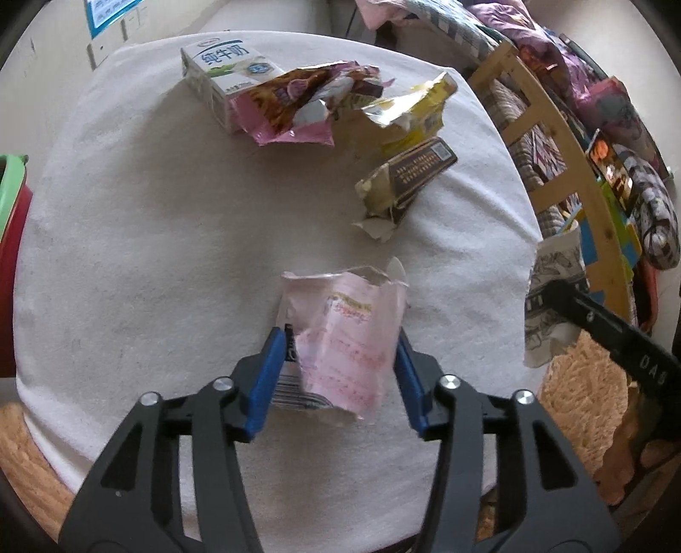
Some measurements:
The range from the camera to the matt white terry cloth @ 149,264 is 0.128 m.
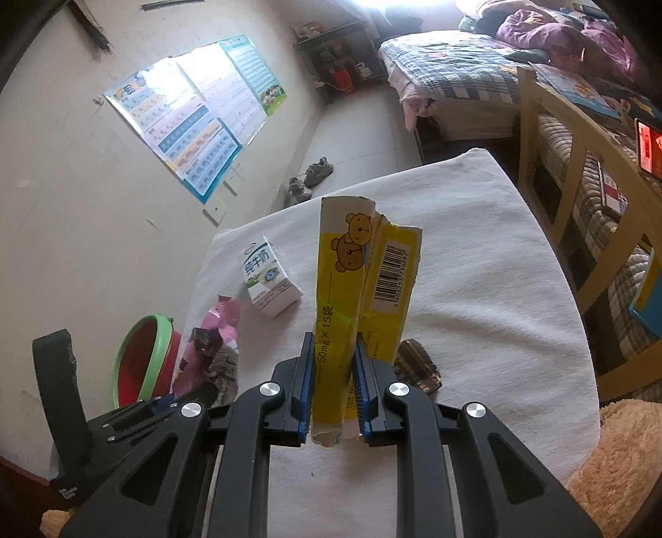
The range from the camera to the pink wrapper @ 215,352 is 0.197 m.
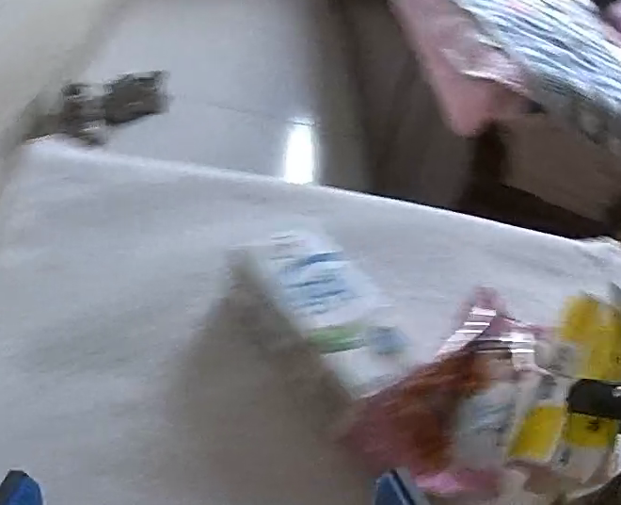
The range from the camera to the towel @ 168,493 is 0.239 m.
